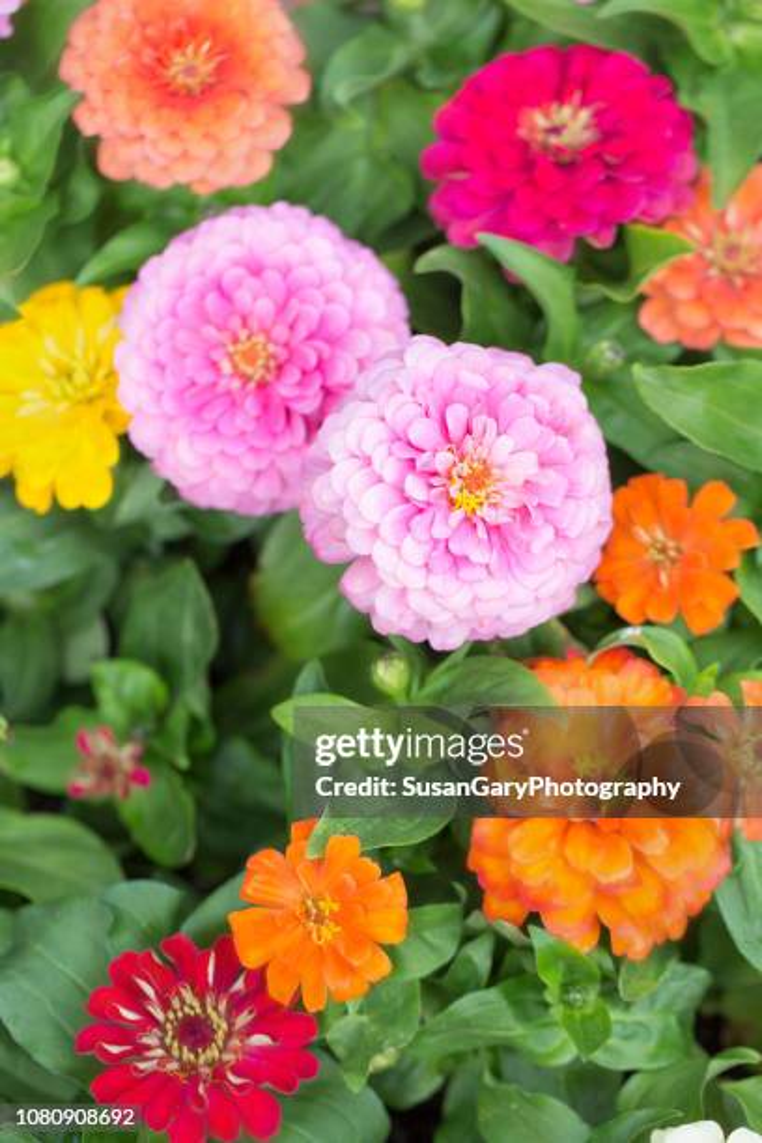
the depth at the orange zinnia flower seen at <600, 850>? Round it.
0.50 m

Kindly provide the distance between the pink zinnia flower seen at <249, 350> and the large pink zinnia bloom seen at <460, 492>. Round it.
0.09 m

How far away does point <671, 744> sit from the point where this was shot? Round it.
0.52 m

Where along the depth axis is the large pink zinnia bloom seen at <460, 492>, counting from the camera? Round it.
0.49 m

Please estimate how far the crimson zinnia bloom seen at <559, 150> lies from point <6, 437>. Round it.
0.18 m

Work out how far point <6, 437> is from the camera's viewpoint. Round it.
0.56 m

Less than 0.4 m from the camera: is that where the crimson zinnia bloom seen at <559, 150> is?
no

